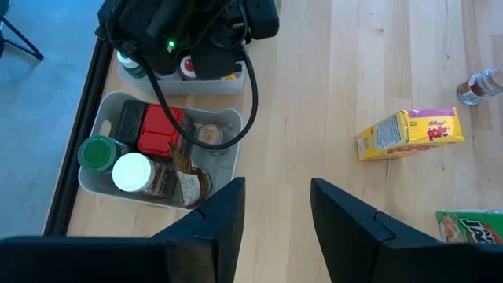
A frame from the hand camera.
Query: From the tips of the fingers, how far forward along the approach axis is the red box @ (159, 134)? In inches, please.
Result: approximately 8.5 in
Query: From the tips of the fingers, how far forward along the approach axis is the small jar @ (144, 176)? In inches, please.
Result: approximately 6.3 in
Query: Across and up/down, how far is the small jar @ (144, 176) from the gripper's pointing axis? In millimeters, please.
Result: left 135 mm, then down 77 mm
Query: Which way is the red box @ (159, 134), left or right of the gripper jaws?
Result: left
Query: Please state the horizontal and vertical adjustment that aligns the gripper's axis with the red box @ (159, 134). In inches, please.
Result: left 5.2 in, then down 1.7 in
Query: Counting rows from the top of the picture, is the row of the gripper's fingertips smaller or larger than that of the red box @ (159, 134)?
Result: larger
